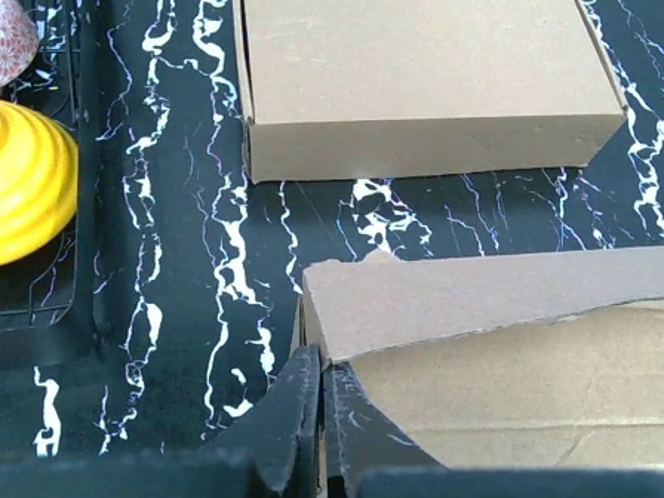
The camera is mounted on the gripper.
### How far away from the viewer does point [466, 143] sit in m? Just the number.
0.404

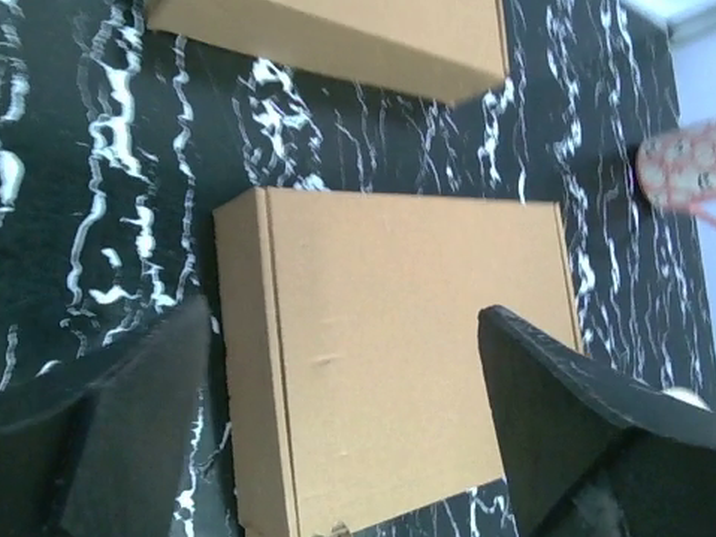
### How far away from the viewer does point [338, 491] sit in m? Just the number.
0.304

